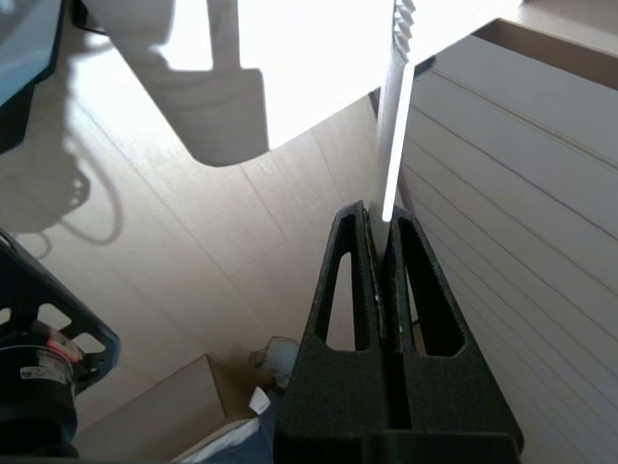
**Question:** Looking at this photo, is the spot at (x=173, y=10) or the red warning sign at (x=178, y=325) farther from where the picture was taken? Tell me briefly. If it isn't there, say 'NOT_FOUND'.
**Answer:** NOT_FOUND

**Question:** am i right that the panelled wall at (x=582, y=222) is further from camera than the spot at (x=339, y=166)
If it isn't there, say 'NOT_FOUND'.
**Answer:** No.

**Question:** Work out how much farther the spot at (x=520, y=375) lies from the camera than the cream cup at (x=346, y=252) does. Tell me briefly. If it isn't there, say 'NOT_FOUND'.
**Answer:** NOT_FOUND

